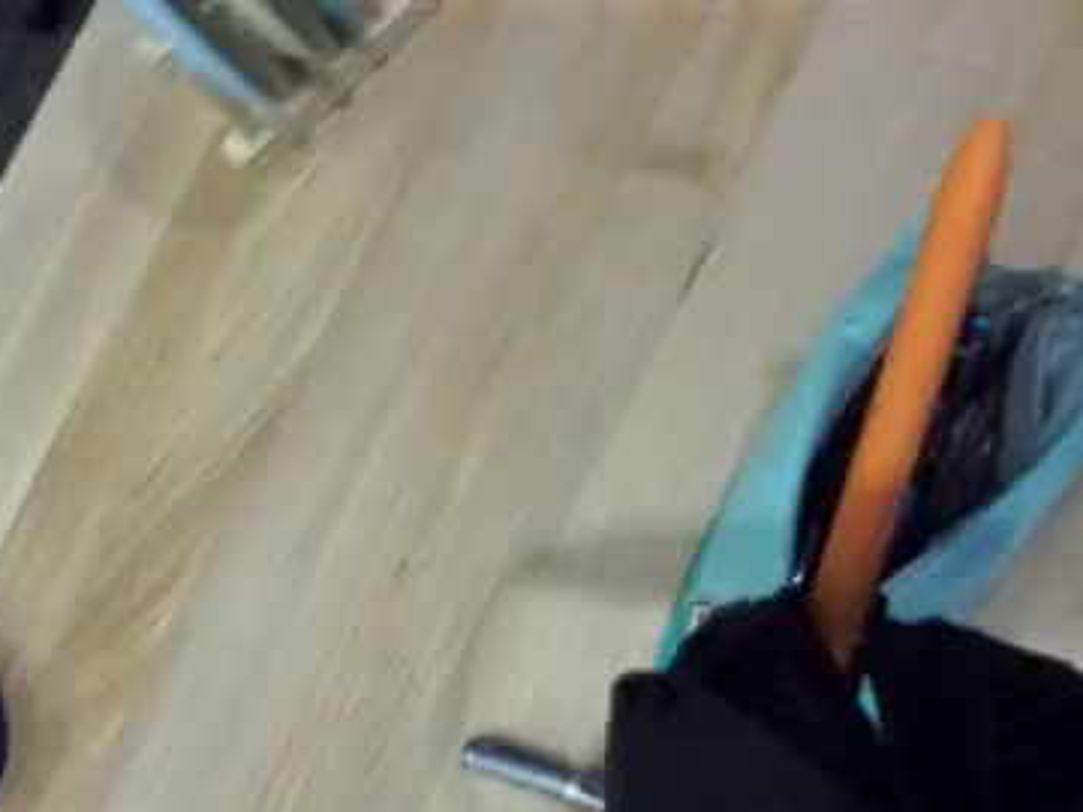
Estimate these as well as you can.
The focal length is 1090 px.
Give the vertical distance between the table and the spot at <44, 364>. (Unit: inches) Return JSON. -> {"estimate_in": 0.0}
